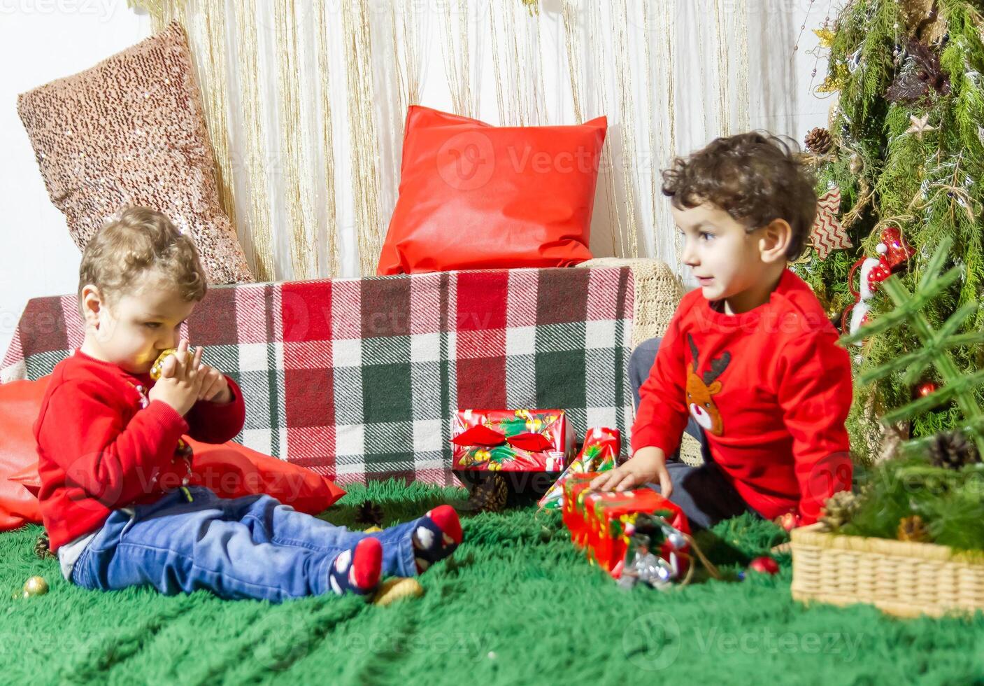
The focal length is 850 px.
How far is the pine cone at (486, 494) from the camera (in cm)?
156.0
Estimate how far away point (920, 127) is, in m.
1.67
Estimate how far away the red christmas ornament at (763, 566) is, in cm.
112.6
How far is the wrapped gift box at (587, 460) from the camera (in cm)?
155.3
